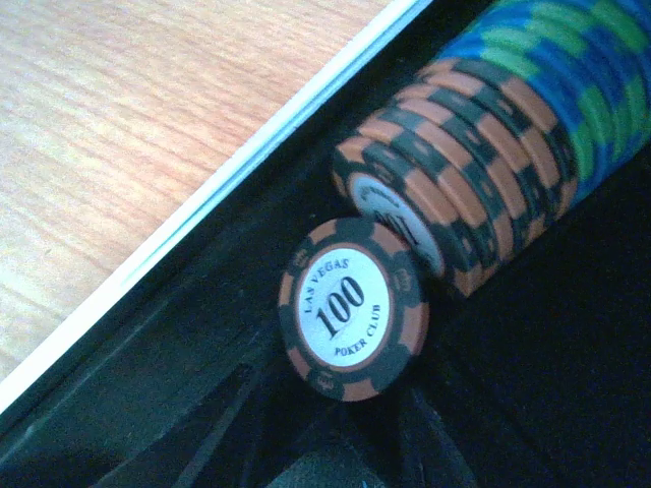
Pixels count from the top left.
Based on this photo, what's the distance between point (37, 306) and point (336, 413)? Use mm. They're about 96 mm apart.
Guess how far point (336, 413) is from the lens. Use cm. 9.0 cm, roughly.
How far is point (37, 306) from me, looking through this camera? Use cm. It's 11.9 cm away.
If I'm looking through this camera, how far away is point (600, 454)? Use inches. Looks like 3.7 in.
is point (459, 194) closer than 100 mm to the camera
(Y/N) Y
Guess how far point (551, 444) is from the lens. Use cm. Roughly 9.3 cm.
